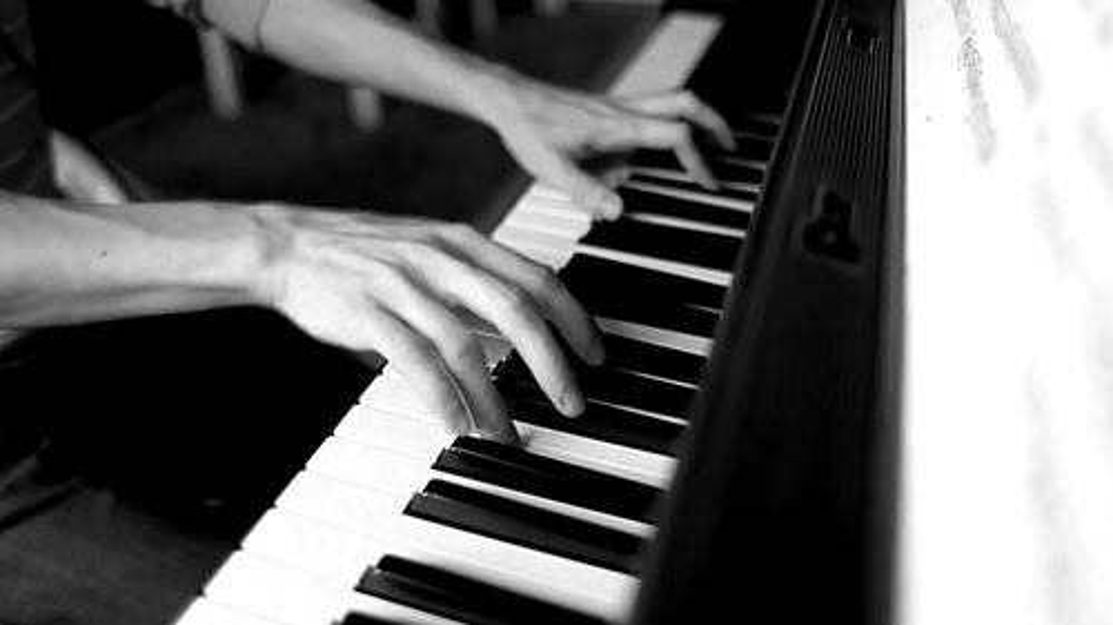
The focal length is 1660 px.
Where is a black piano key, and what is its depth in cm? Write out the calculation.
Position in the image: (526, 526)
Edge pixels: (410, 499), (637, 557)
Size in pixels = √((637 - 410)² + (557 - 499)²) = 234 px
Actual size ≈ 8.6 cm
Depth = focal length × actual size / size in pixels = 1660 × 8.6 / 234 = 61.0 cm
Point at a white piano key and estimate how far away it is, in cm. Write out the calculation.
Position in the image: (368, 550)
Edge pixels: (252, 532), (604, 617)
Size in pixels = √((604 - 252)² + (617 - 532)²) = 362 px
Actual size ≈ 13.4 cm
Depth = focal length × actual size / size in pixels = 1660 × 13.4 / 362 = 61.4 cm
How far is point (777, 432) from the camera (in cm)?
54.9
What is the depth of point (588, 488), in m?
0.623
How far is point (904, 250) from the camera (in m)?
0.651
